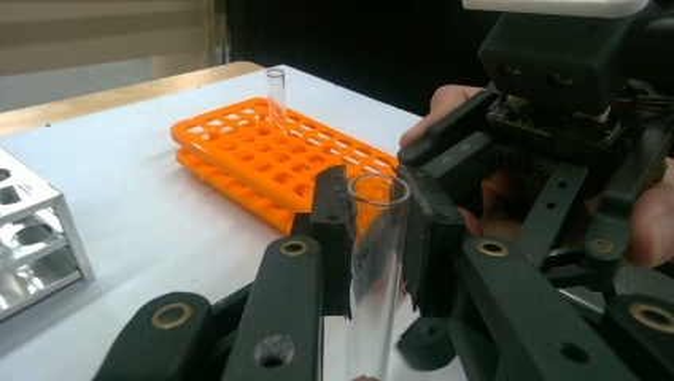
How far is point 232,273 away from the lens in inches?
10.22

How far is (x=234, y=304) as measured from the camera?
0.072m

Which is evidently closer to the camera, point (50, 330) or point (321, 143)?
point (50, 330)

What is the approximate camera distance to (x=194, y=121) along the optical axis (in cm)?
33.7

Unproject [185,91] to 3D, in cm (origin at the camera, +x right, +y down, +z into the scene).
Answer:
(-22.1, -14.5, 50.2)

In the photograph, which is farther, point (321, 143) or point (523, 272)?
point (321, 143)

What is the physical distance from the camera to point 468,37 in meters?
1.003

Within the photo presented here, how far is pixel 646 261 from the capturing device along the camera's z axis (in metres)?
0.116

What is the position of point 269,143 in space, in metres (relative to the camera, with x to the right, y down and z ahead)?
(-0.063, -0.044, 0.323)

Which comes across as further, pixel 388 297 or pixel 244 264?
pixel 244 264

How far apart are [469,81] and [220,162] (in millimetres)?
959

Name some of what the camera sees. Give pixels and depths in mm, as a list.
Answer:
- orange rack (272, 159): 303 mm

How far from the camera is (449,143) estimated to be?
0.525 feet

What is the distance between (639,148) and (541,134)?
31mm

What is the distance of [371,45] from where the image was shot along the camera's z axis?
1.204 meters

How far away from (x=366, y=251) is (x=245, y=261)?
0.664 ft

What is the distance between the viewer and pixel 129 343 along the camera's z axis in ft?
0.174

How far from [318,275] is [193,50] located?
1.957 metres
